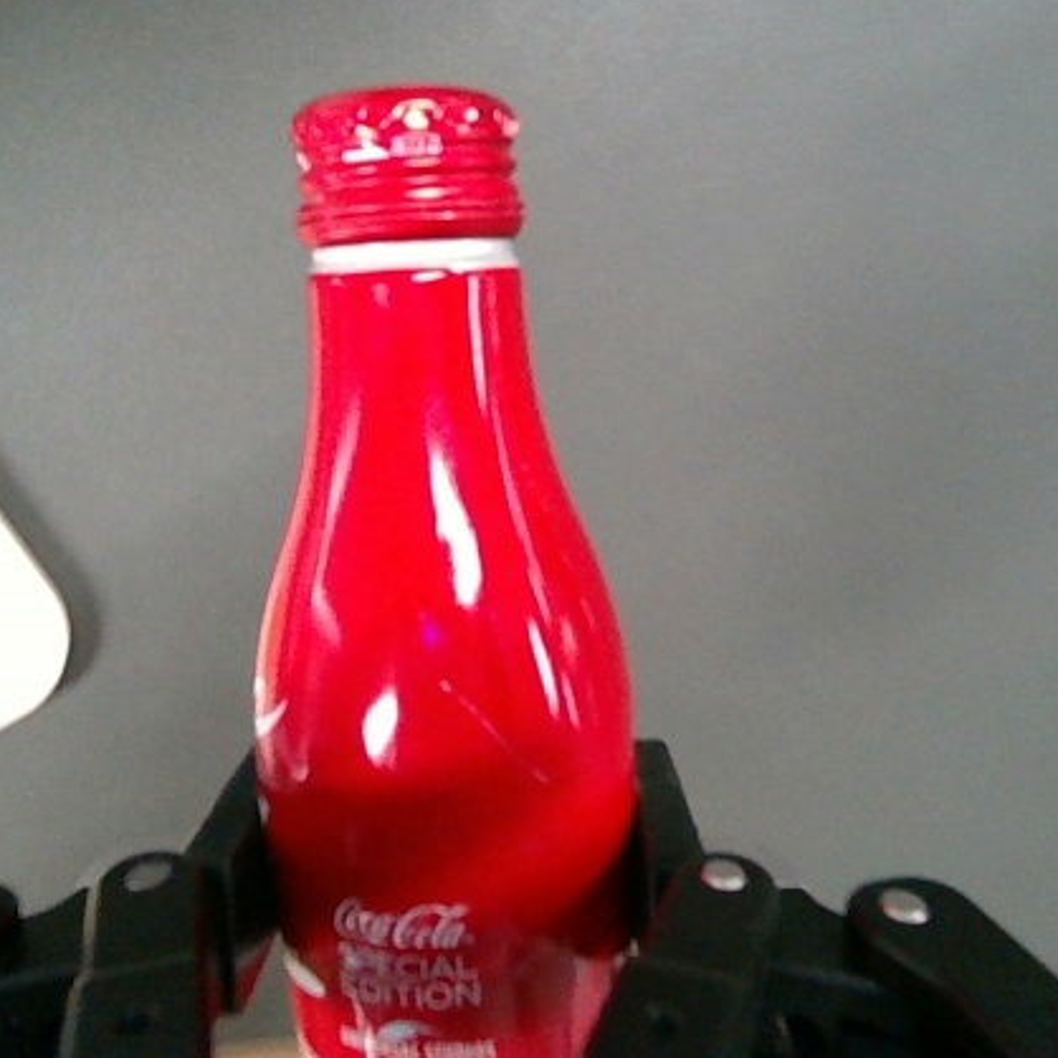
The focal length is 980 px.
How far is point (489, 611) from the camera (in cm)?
11.4
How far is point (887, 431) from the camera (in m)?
0.385
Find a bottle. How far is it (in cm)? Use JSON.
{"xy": [444, 702], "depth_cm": 11.2}
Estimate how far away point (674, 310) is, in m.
0.368
